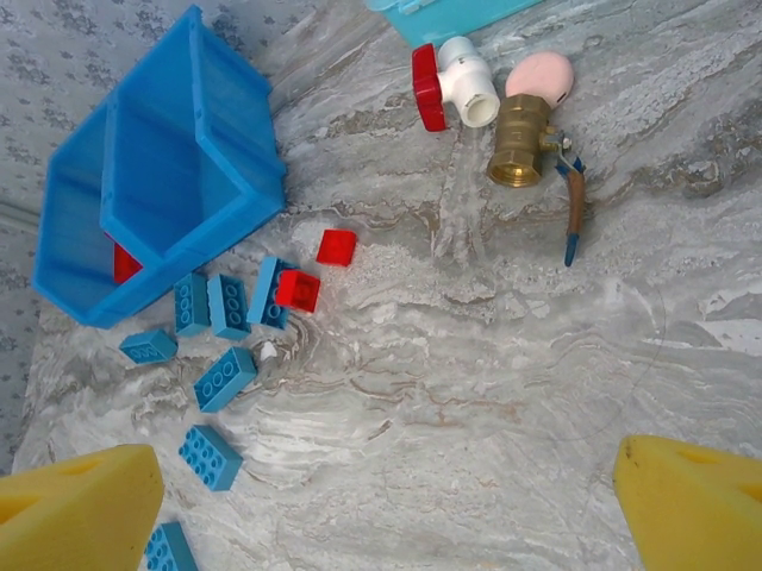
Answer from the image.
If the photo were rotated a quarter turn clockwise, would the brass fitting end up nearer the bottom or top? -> bottom
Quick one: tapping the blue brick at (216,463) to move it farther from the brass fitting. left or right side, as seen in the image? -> right
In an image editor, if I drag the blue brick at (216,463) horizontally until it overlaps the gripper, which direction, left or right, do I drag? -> right
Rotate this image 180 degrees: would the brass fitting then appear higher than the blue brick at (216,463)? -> no
